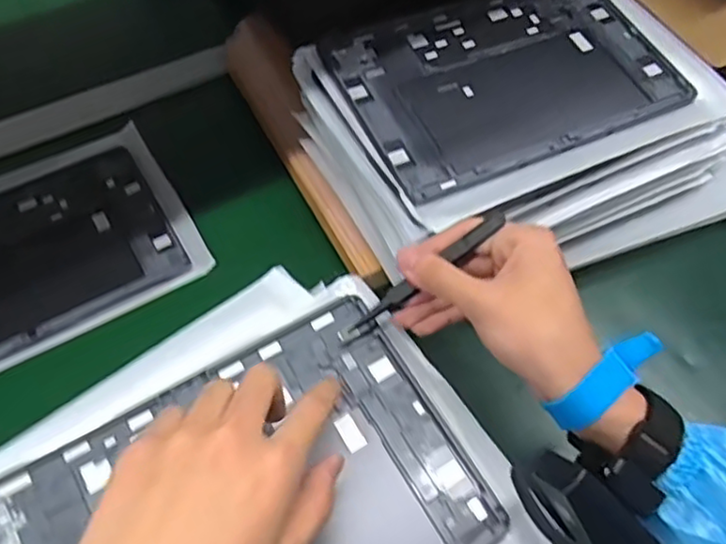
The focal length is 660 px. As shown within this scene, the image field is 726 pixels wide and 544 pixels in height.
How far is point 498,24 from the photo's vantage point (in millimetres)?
536

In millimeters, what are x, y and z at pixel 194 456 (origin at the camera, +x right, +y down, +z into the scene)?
(-66, 73, 268)

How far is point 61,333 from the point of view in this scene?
1.720 ft

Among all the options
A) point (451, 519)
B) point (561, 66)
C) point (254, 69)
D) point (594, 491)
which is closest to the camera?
point (594, 491)

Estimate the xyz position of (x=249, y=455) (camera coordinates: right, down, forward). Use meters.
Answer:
(-0.045, 0.074, 0.271)

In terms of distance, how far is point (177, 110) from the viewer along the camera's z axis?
0.75m

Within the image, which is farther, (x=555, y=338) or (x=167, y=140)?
(x=167, y=140)

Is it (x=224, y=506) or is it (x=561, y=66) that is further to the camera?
(x=561, y=66)

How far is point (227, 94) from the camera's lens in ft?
2.47

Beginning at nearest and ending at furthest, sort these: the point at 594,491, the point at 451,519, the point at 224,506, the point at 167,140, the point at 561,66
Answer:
the point at 224,506 < the point at 594,491 < the point at 451,519 < the point at 561,66 < the point at 167,140

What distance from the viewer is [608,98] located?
0.50 metres

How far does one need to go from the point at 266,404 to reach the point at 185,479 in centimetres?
5.0

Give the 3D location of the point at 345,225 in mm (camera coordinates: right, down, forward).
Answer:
(-12, -38, 521)

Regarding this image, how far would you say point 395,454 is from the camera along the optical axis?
0.38 meters

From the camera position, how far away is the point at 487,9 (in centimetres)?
54.0

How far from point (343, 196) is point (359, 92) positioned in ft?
0.27

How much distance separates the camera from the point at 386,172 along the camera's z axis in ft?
1.47

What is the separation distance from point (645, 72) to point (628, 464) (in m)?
0.33

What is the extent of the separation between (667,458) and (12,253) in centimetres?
51.9

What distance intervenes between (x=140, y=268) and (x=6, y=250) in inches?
4.72

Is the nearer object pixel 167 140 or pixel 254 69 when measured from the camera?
pixel 254 69

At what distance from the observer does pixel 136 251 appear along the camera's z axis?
56.3 cm

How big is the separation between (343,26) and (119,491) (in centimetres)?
98.9
